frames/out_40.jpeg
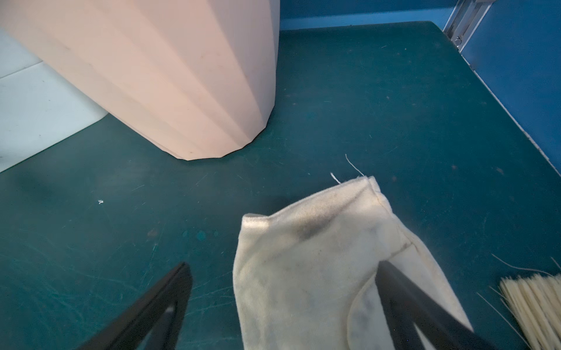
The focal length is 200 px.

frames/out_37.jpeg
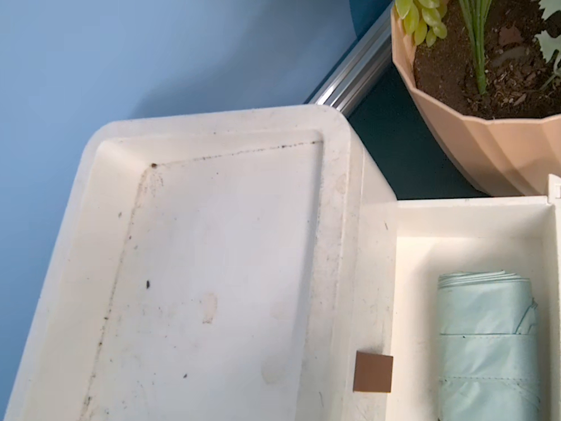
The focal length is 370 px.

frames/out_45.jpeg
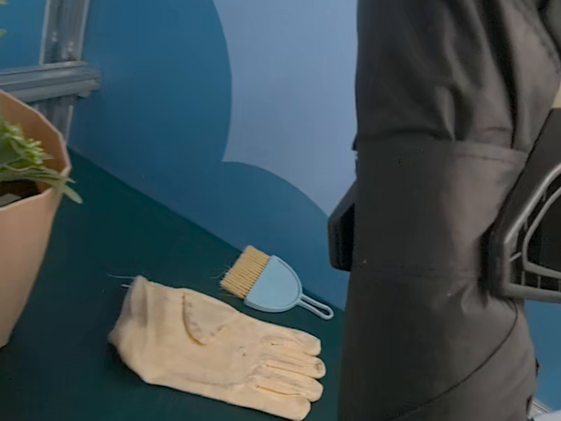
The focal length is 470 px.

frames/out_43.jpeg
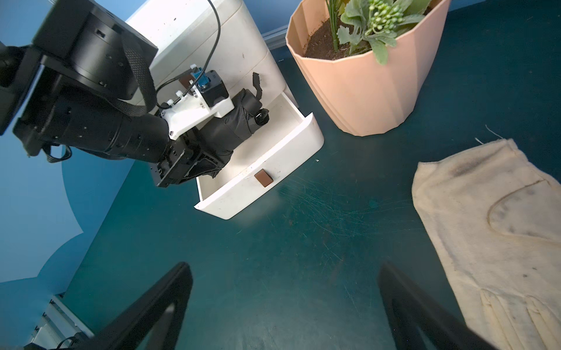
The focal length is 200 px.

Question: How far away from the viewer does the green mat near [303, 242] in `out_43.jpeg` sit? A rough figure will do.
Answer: Roughly 0.33 metres from the viewpoint.

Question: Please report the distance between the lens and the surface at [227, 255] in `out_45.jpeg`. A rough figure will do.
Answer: Its depth is about 0.69 metres.

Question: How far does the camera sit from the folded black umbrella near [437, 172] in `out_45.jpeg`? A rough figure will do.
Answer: The depth is 0.11 metres.

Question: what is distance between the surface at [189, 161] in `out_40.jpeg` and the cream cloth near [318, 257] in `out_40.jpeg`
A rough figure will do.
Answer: Roughly 0.16 metres in a straight line.

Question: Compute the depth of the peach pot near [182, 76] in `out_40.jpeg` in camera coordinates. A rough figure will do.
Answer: About 0.13 metres.

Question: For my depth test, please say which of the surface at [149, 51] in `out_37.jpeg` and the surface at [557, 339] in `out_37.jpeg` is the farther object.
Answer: The surface at [149, 51] in `out_37.jpeg` lies farther out.

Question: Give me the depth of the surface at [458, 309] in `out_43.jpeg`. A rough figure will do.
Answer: The camera is 0.22 metres from the surface at [458, 309] in `out_43.jpeg`.

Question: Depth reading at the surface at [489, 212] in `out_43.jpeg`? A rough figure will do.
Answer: It's 0.24 metres away.

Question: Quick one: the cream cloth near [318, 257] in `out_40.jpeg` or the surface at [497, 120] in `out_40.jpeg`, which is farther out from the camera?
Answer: The surface at [497, 120] in `out_40.jpeg` is the more distant one.

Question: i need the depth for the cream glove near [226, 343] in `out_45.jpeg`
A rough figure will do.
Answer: It's roughly 0.56 metres from the lens.

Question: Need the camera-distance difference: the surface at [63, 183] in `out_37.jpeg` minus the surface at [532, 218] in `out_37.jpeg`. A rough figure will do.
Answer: Roughly 0.15 metres farther from the camera.

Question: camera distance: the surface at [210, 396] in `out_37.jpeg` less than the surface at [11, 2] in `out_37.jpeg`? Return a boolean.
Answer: True

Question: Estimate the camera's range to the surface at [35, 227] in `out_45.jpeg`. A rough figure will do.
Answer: Maybe 0.39 metres.

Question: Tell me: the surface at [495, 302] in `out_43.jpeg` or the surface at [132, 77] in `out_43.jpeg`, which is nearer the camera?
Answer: The surface at [132, 77] in `out_43.jpeg` is nearer the lens.

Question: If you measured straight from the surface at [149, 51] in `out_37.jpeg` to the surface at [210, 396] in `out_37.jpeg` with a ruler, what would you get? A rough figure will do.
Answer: The distance is about 0.29 metres.

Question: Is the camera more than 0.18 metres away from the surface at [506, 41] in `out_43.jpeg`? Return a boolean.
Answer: True

